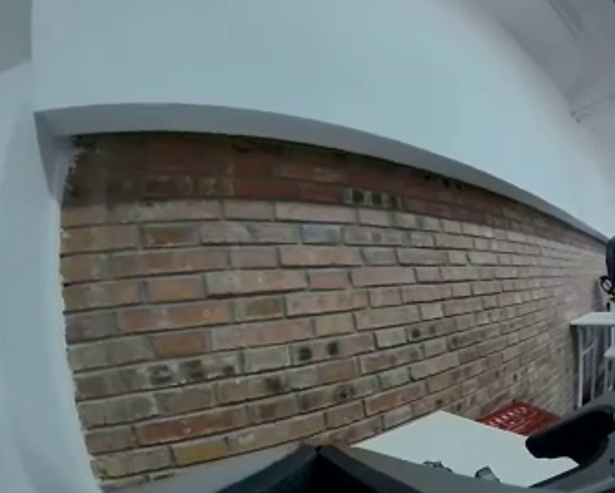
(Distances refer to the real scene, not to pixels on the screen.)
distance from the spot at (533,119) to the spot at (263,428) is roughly 207.0 cm
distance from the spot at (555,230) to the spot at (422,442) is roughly 191.1 cm
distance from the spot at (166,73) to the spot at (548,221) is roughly 204.1 cm
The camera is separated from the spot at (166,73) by 49.1 cm.
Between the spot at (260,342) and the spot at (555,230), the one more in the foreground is the spot at (260,342).
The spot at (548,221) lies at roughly 145.7 cm from the camera.
